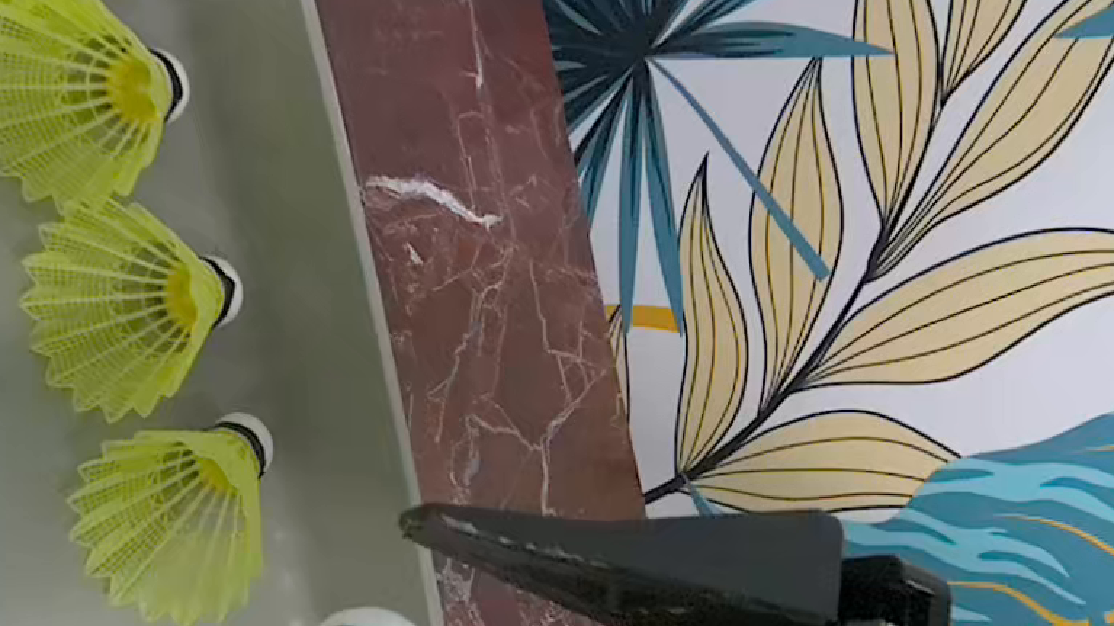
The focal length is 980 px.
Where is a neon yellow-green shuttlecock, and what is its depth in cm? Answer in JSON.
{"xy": [167, 490], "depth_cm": 34.5}
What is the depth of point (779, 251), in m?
0.682
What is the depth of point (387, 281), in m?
0.490
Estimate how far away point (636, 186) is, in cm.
73.0
